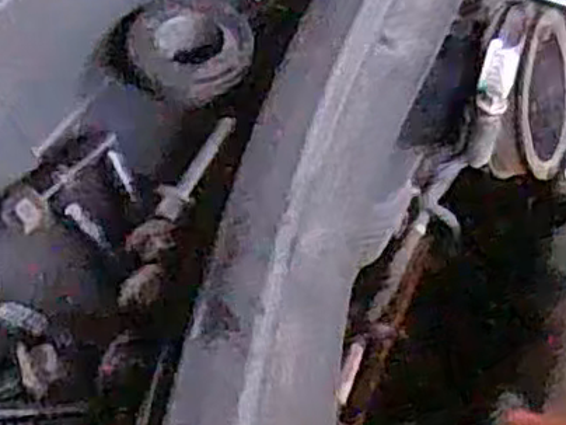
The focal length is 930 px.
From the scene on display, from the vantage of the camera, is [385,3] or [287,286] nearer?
[287,286]

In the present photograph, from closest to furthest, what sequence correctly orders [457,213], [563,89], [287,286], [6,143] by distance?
[6,143]
[287,286]
[563,89]
[457,213]

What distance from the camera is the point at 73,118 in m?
0.24

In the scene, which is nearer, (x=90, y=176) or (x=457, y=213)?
(x=90, y=176)

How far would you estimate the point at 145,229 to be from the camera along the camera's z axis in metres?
0.22

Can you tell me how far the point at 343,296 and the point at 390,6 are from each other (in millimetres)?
123

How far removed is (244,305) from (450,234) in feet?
1.23

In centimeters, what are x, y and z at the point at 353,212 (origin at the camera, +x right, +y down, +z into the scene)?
(2.3, 0.0, 29.9)

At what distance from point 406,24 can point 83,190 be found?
165 mm

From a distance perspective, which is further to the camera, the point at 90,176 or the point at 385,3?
the point at 385,3

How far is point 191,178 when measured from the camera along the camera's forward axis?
22.5 cm

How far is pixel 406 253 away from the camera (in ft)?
1.80

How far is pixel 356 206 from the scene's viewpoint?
30.1 centimetres

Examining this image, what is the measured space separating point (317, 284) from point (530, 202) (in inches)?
11.56

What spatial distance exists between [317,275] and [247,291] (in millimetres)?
89

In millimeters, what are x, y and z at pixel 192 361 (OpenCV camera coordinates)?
(-18, 29, 184)

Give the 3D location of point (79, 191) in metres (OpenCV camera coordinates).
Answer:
(-0.050, -0.005, 0.228)

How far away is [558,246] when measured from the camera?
0.50 metres

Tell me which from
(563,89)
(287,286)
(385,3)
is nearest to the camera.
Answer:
(287,286)

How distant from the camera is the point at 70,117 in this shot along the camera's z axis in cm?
24.4

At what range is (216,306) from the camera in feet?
0.63

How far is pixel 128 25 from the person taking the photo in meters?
0.25
